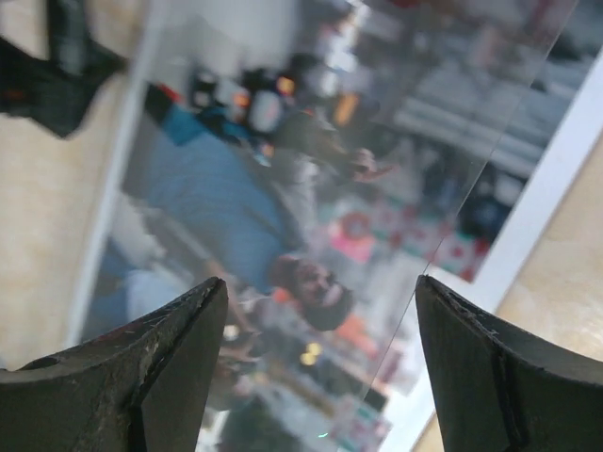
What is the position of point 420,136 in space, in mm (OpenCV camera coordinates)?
(67, -50, 223)

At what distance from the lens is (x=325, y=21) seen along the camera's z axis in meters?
0.240

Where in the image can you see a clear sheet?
[422,114]

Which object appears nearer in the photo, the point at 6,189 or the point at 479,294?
the point at 479,294

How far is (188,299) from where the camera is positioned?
4.60 inches

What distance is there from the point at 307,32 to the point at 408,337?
0.193 m

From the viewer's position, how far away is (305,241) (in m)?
0.262

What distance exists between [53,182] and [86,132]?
63mm

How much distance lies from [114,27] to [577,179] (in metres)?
0.332

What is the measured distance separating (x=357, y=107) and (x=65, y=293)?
31.4cm

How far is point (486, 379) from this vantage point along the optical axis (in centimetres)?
8.2

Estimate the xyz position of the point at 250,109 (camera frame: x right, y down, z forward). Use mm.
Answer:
(-33, -76, 270)

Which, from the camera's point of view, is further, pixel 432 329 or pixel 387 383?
pixel 387 383

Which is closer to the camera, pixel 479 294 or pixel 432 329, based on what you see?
pixel 432 329

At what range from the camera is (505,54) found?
0.200 metres

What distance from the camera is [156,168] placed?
1.025 feet

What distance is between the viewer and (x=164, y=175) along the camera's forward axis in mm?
310

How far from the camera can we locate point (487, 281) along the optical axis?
215 millimetres
